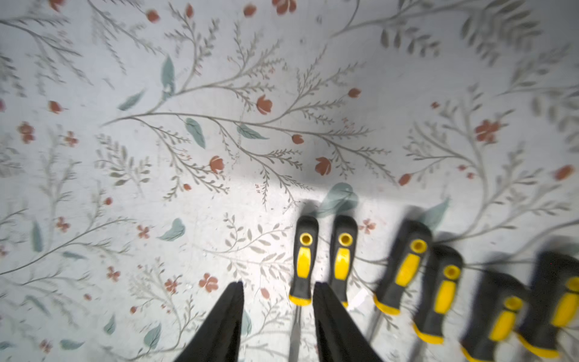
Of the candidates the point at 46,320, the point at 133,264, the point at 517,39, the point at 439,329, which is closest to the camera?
the point at 517,39

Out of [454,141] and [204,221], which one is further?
[204,221]

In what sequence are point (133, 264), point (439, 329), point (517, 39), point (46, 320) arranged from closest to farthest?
point (517, 39), point (439, 329), point (133, 264), point (46, 320)

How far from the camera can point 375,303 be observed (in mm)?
139

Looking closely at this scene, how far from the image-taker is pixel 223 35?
137mm

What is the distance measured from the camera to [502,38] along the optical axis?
0.370ft

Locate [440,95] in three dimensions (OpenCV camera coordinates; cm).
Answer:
(9.7, -4.6, 12.2)

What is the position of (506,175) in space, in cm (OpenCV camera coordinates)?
(13.7, -0.1, 12.3)

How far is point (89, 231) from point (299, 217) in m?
0.189

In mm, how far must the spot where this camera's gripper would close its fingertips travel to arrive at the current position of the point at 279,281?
68

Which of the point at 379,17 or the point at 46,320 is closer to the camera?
the point at 379,17

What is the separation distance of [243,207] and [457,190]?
14.3 cm

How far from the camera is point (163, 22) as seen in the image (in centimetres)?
14.2

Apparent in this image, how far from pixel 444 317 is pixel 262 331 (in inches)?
5.20

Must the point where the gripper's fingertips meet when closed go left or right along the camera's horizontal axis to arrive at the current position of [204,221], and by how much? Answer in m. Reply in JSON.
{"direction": "left", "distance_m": 0.060}

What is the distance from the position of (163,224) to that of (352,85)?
173 mm

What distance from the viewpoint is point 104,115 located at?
16.1cm

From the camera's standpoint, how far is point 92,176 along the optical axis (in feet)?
0.564

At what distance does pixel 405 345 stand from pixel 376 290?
5.0cm

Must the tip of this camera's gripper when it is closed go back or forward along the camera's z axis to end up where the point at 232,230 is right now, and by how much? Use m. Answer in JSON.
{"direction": "forward", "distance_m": 0.062}

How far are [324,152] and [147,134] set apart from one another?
13.6 cm

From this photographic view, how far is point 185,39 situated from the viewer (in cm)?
14.1

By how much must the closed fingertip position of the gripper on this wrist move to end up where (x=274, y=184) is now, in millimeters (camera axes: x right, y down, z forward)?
(-5, -46, 52)

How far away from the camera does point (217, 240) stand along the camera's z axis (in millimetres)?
161

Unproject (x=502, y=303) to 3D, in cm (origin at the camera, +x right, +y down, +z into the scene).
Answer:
(13.1, 6.9, 11.9)

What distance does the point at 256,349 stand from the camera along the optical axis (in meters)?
0.173

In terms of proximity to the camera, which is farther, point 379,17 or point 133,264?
point 133,264
